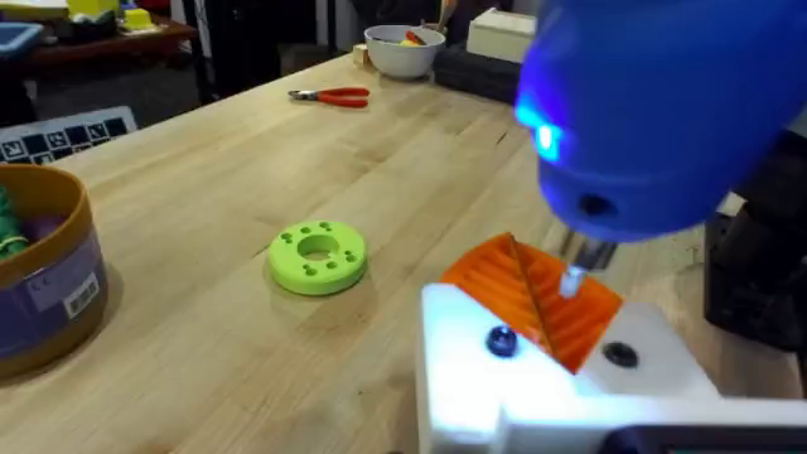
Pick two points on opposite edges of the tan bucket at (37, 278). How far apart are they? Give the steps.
Actual span ≈ 14.3 cm
Opposite edges: (54, 168), (54, 360)
Apparent span = 360 - 168 = 192 px
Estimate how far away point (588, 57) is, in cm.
6.6
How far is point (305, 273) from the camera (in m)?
0.40
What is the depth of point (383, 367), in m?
0.34
